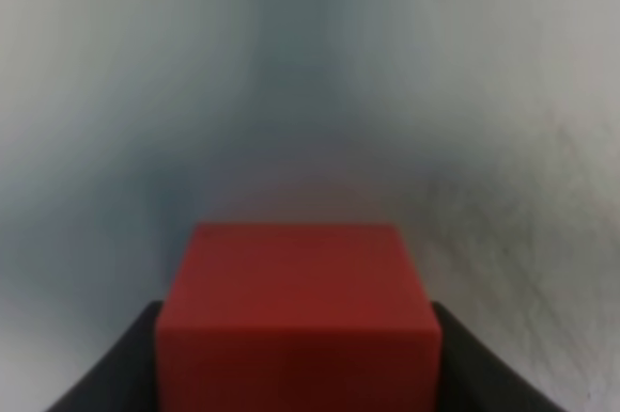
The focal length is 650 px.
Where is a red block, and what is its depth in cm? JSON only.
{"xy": [289, 322], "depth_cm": 9.6}
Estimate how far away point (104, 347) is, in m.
0.146
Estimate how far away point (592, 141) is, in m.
0.129
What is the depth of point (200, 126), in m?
0.130
